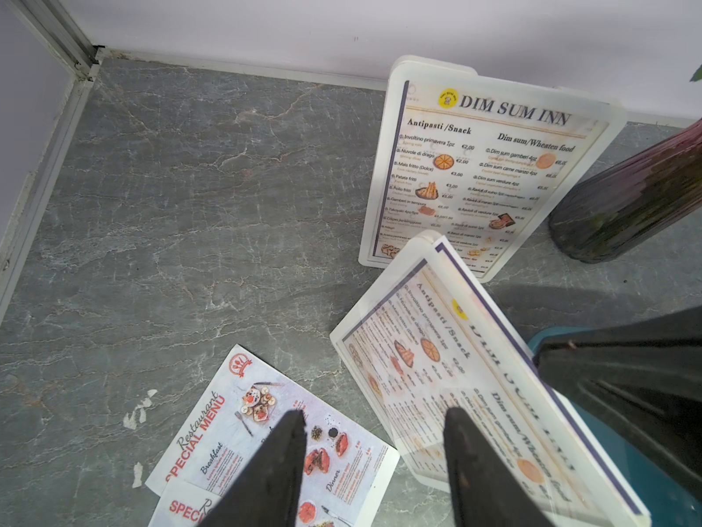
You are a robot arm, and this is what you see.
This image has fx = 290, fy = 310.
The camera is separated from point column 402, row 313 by 8 inches.
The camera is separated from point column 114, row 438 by 12 inches.
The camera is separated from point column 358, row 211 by 15 inches.
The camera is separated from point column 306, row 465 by 12 inches.
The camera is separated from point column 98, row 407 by 12 inches.
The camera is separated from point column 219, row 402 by 13 inches.
